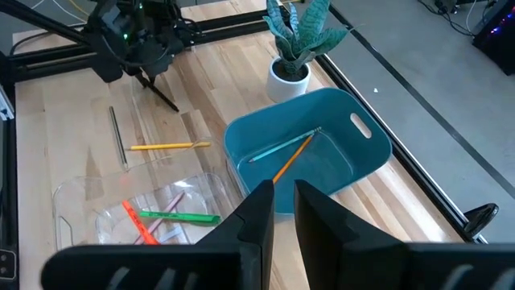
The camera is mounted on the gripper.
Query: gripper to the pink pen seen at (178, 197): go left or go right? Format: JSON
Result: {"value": "left"}
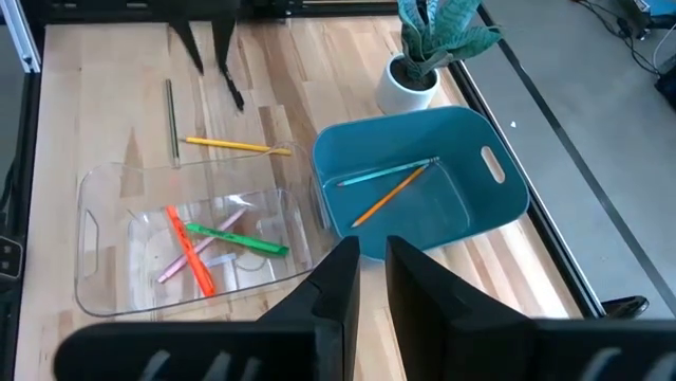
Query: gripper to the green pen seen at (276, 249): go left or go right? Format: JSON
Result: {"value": "left"}
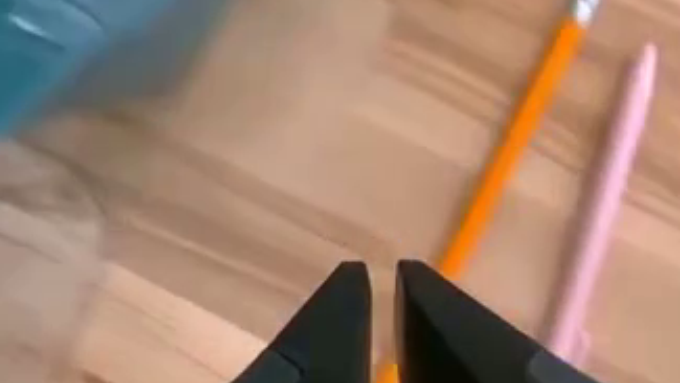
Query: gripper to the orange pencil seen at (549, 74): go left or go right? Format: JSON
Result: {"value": "right"}
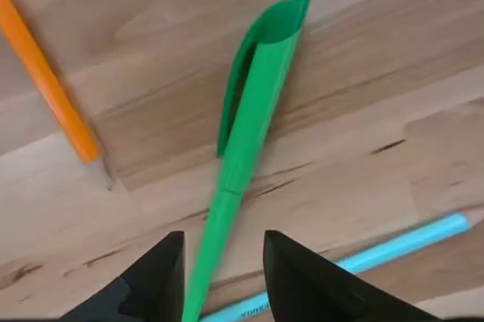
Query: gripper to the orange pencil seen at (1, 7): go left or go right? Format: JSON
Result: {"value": "left"}
